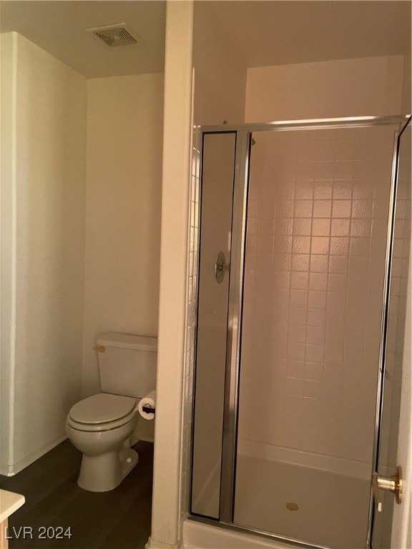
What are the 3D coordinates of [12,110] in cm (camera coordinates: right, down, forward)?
(-104, -88, 232)

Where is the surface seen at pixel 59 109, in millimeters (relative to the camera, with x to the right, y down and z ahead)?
(-903, -1022, 2666)

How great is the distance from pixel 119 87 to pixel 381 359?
2.35m

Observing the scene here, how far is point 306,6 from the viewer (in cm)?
190

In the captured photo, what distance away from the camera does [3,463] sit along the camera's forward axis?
8.01ft

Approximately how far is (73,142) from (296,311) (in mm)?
1803

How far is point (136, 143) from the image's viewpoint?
2.85 meters

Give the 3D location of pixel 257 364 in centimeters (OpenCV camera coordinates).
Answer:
(34, 59, 280)

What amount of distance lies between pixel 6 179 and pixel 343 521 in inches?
99.8

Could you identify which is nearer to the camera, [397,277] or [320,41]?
[397,277]

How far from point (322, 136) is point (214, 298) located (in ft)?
4.13

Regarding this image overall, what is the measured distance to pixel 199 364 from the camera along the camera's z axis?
6.62ft

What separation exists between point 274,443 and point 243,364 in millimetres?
538

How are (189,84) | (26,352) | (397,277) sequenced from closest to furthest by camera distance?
(397,277) < (189,84) < (26,352)

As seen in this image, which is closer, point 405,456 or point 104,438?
point 405,456

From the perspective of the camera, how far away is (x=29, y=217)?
248 cm

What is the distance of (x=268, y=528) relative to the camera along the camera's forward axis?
2.07 meters

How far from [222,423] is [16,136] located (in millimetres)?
1861

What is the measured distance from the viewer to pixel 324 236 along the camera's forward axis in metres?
2.61

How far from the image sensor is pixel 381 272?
2.52 metres

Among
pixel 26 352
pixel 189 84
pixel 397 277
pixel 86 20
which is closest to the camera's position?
pixel 397 277

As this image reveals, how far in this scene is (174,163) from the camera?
1.83 metres

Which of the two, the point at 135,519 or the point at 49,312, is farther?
the point at 49,312
